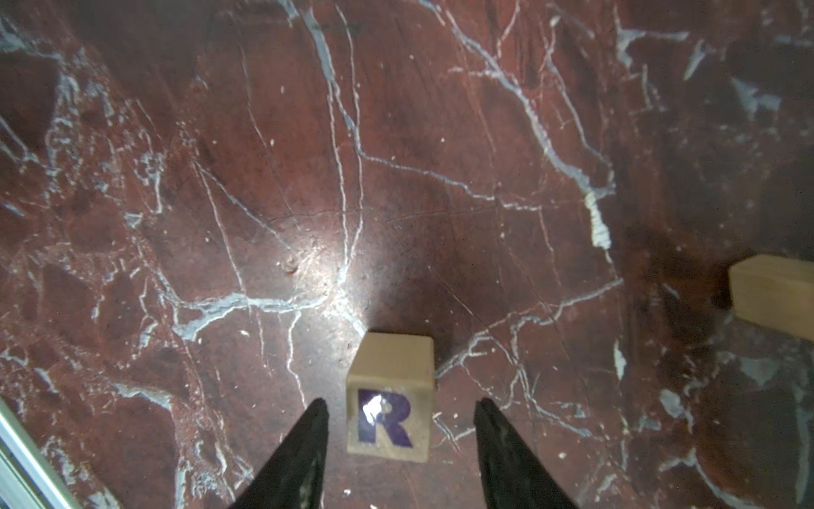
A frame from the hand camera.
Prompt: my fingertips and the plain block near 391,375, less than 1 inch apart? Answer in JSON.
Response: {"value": true}

